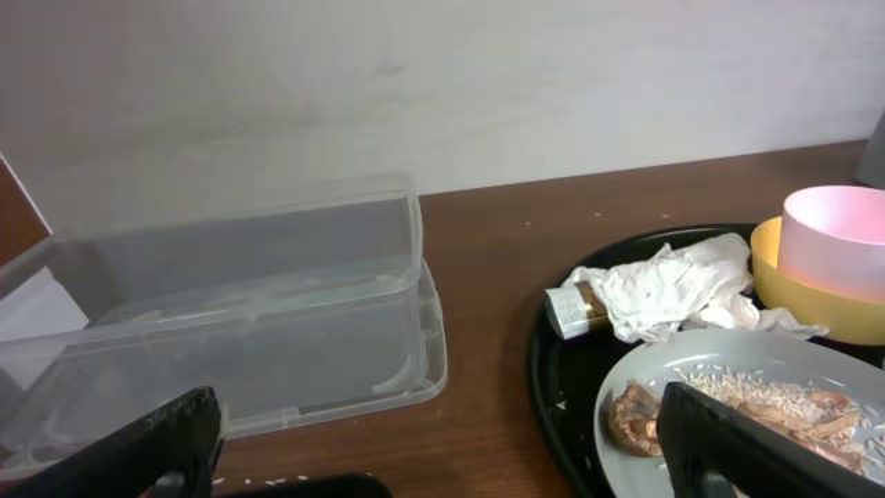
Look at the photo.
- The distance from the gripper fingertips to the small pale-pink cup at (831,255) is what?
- approx. 309 millimetres
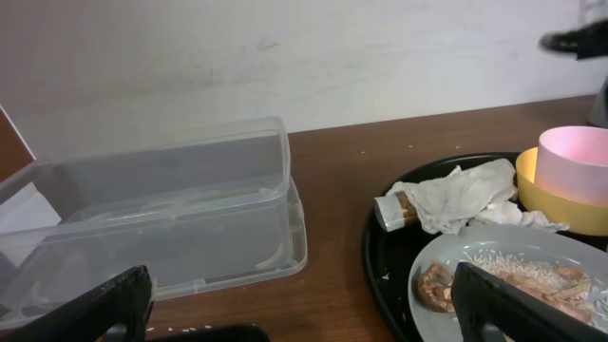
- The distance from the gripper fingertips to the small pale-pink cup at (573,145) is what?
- approx. 354 millimetres
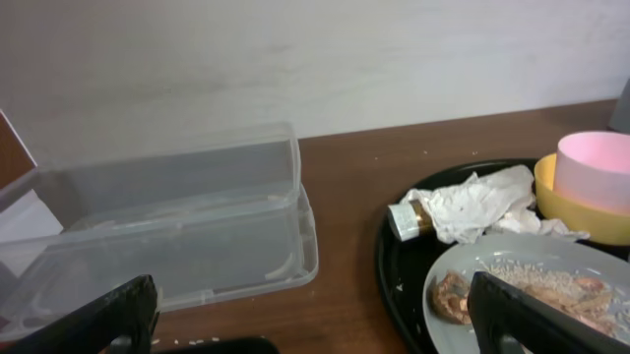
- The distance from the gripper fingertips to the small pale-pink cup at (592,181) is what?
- approx. 310 millimetres
